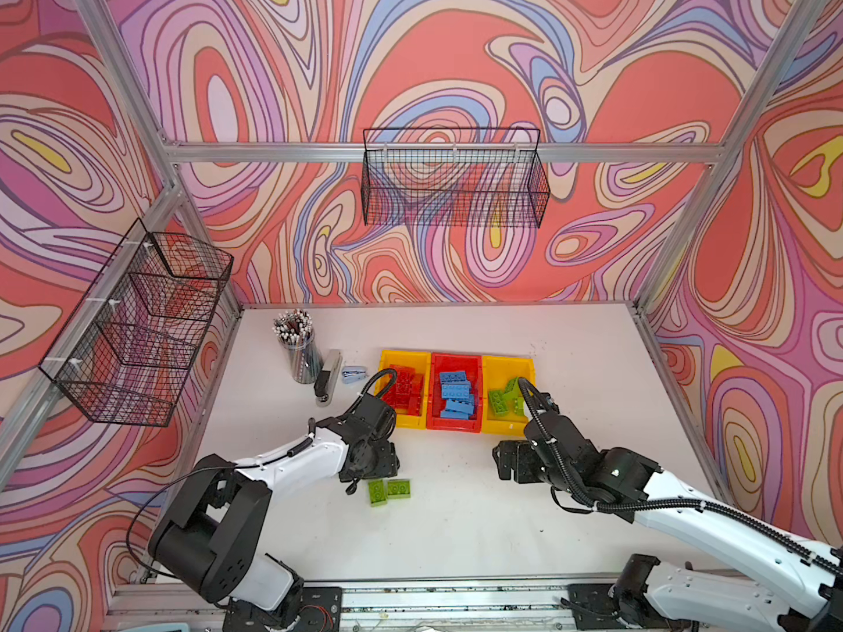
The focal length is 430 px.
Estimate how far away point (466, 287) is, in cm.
125.8
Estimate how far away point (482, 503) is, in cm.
88.4
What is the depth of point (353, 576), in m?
0.787
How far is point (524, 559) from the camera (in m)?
0.809
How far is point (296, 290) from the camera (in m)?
1.249
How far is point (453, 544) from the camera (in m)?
0.823
